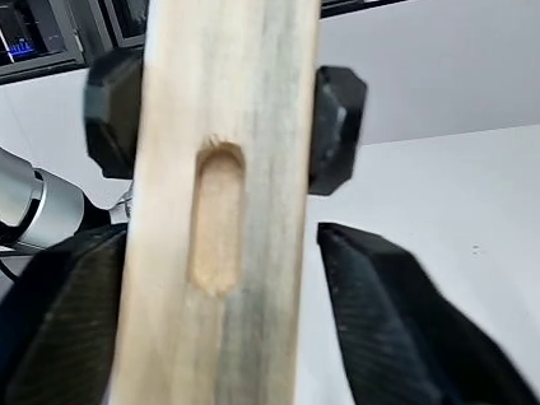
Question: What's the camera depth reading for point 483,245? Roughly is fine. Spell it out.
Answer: Four hundred ninety-two millimetres.

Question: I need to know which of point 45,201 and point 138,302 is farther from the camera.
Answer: Point 45,201.

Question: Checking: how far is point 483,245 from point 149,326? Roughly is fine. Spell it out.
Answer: Four hundred ninety-nine millimetres.

